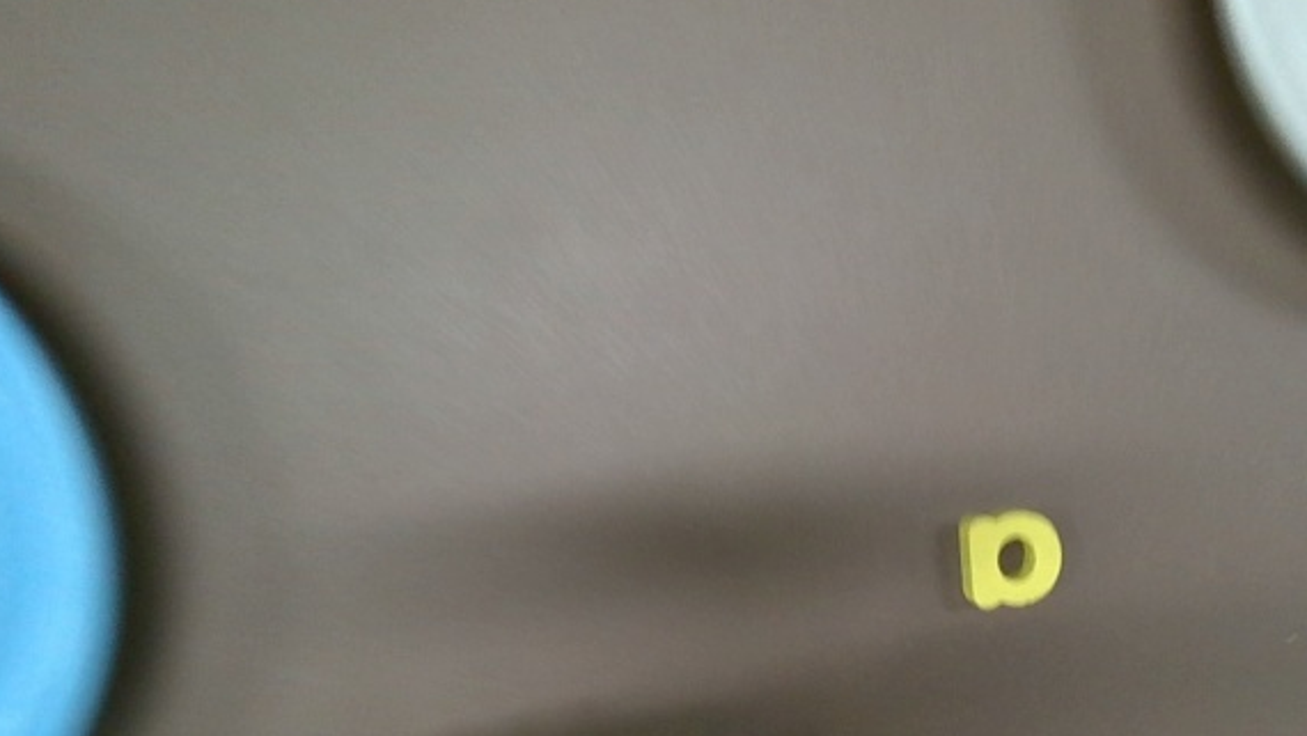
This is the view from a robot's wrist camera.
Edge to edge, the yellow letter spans 2.7 centimetres.
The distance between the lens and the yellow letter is 23.7 centimetres.
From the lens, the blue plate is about 20.7 centimetres away.
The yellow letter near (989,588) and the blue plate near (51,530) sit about 23.1 centimetres from each other.
